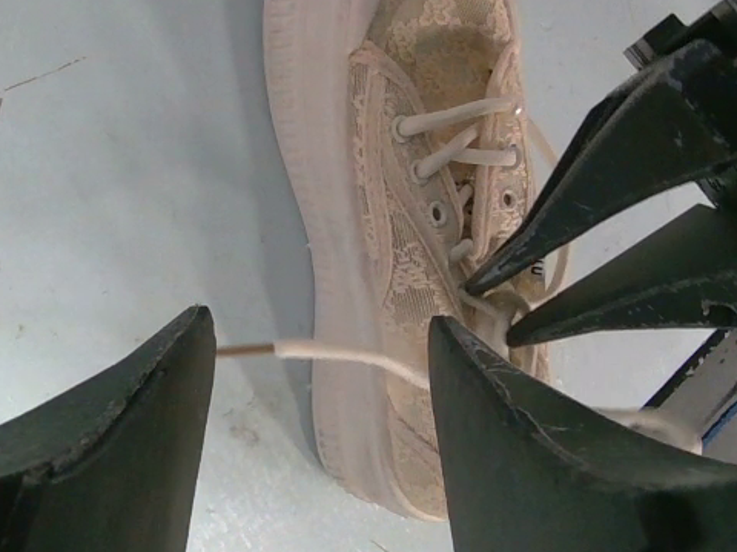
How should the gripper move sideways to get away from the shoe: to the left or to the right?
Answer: Left
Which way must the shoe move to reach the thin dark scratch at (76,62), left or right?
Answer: Left
